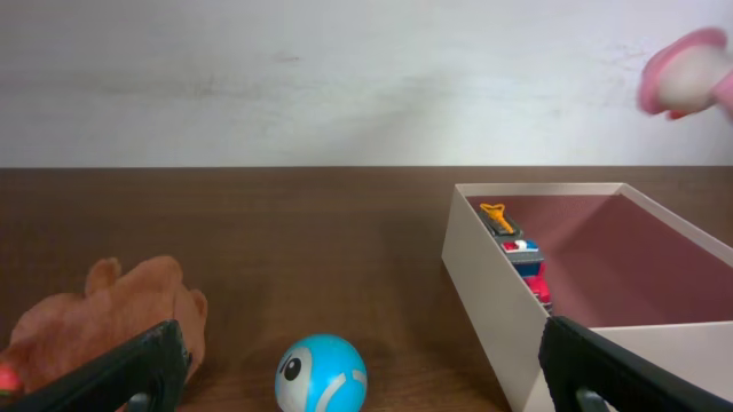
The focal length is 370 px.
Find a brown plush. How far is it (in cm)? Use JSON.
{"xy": [75, 326], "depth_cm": 22.2}
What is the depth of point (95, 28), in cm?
48.2
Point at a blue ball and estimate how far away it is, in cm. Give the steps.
Pixel: (322, 370)
Opposite edges: (277, 373), (365, 373)
Apparent size = 365 - 277 = 88 px
Real size: about 5.4 cm
Depth = focal length * real size / apparent size = 370 * 5.4 / 88 = 22.7 cm
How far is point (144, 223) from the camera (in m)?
0.444
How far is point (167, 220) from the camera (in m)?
0.451
